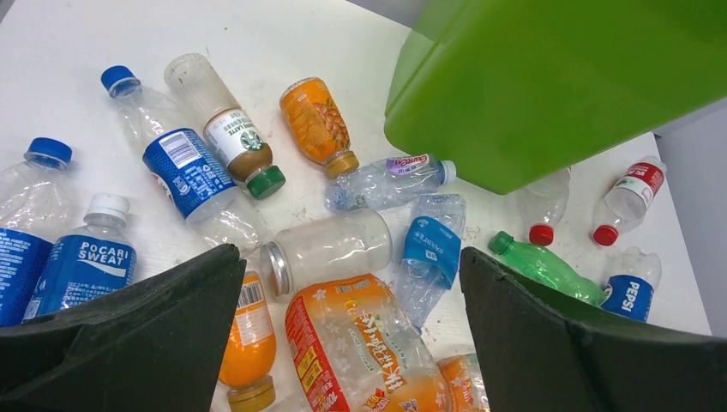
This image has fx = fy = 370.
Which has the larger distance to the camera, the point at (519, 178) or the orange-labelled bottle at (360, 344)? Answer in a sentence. The point at (519, 178) is the farther one.
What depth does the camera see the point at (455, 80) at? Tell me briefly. Roughly 390 millimeters from the viewpoint.
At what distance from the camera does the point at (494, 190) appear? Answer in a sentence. It's roughly 561 millimeters from the lens.
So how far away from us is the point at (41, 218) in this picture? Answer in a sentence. I'd estimate 302 millimeters.
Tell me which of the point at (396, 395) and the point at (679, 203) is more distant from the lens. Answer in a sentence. The point at (679, 203) is more distant.
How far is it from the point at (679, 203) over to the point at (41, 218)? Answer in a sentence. I'd say 1065 millimeters.
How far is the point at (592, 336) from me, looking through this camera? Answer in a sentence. It's about 64 millimeters away.
